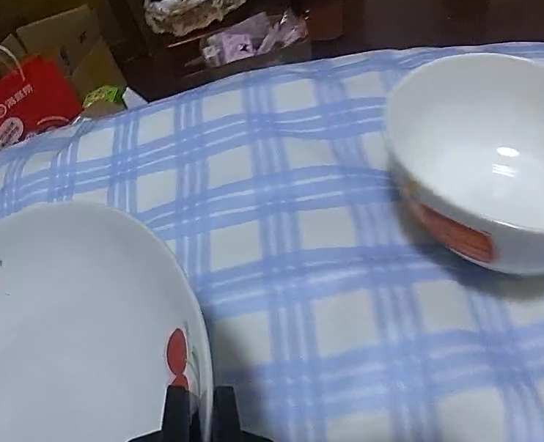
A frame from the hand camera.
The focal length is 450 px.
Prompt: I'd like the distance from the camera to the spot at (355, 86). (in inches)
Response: 12.0 in

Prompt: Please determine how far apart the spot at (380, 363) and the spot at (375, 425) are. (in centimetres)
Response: 2.8 cm

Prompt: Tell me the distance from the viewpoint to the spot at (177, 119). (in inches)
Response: 12.4 in

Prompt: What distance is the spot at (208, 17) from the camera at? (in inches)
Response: 41.4 in

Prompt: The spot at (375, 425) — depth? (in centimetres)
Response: 17.6 cm

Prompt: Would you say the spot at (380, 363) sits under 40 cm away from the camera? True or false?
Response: true

